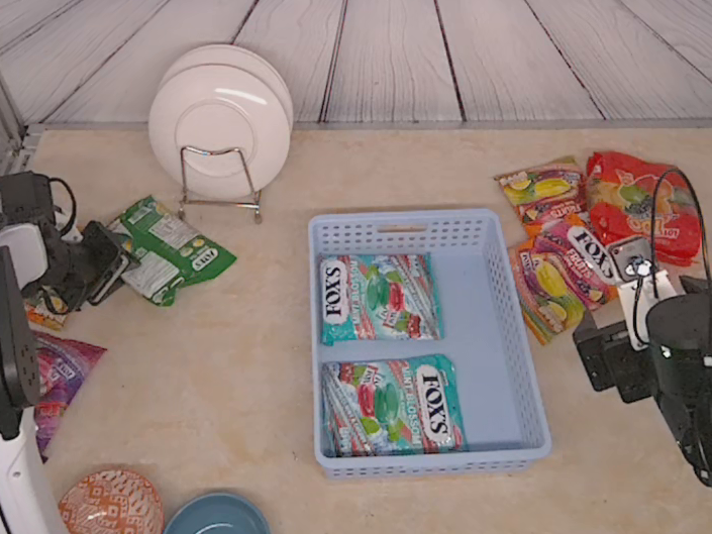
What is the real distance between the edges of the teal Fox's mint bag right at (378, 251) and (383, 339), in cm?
12.3
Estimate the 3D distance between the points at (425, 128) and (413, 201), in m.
0.168
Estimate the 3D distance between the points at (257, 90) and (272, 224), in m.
0.206
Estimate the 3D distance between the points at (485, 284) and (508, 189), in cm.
17.2
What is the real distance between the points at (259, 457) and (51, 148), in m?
0.633
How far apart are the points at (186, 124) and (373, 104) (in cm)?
33.9
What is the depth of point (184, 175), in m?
1.074
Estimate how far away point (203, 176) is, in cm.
107.1
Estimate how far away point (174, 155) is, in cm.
105.6
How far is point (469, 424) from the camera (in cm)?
91.2
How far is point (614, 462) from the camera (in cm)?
88.3
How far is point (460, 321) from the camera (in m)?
0.999
